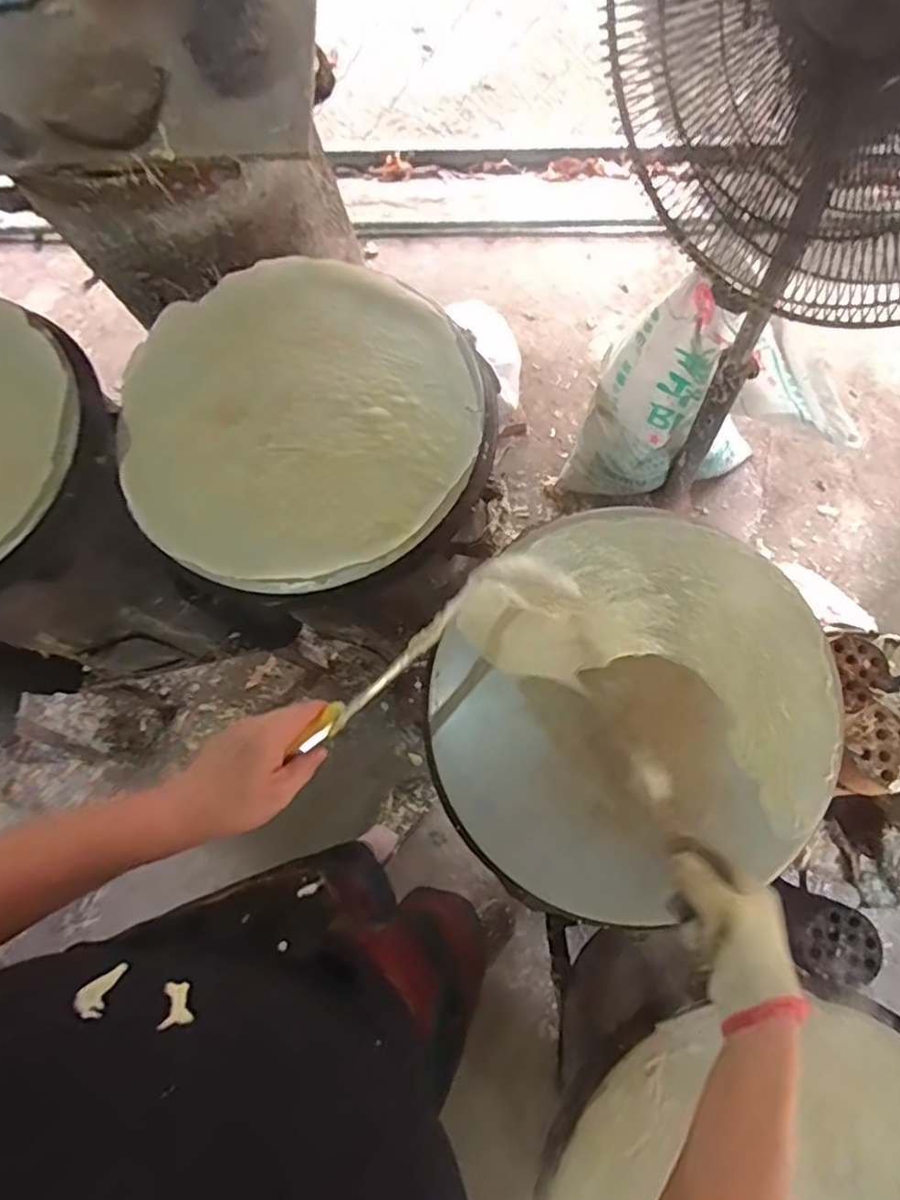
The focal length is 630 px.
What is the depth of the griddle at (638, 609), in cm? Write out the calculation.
Edges: (632, 507), (632, 928)
Actual span ≈ 39.5 cm
Span in the image = 928 - 507 = 421 px
Depth = focal length × actual span / span in the image = 630 × 39.5 / 421 = 59.1 cm
